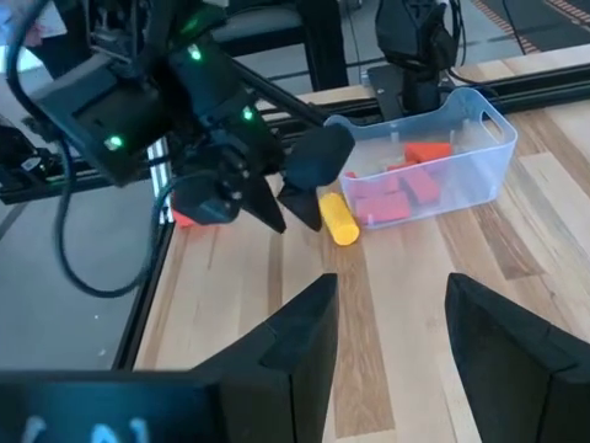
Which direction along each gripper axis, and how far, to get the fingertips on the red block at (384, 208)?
21mm right, 82mm down, 316mm forward
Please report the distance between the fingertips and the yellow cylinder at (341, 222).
about 322mm
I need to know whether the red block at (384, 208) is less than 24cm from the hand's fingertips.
no
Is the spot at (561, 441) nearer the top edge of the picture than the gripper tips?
no
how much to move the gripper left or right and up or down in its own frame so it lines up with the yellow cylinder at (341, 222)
26mm left, 94mm down
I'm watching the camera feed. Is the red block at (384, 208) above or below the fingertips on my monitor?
above
